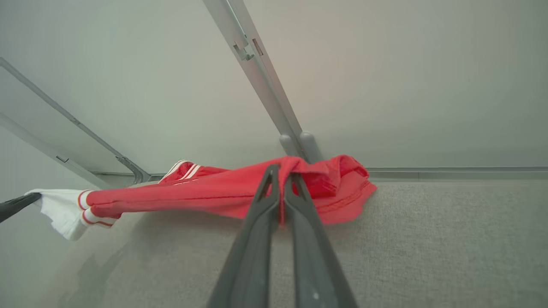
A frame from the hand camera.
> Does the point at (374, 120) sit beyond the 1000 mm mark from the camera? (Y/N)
N
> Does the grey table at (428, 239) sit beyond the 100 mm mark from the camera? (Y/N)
Y
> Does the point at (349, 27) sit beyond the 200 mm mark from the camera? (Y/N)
Y
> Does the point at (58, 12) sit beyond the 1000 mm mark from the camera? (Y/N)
N
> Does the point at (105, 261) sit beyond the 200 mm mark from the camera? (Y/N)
Y
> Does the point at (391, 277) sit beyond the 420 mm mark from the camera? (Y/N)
N
